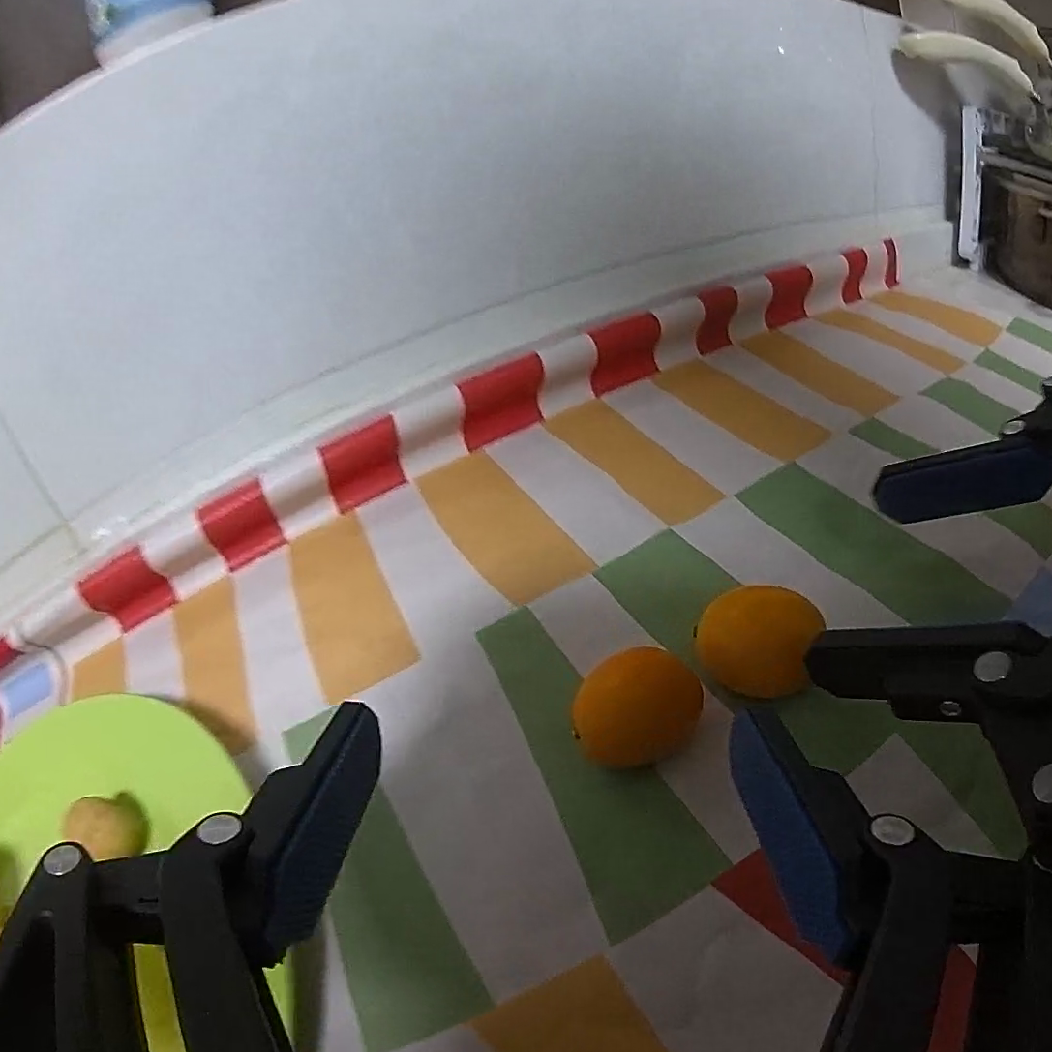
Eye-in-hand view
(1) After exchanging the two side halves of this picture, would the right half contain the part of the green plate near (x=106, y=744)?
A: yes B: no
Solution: A: yes
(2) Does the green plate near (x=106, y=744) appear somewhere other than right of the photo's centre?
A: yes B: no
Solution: A: yes
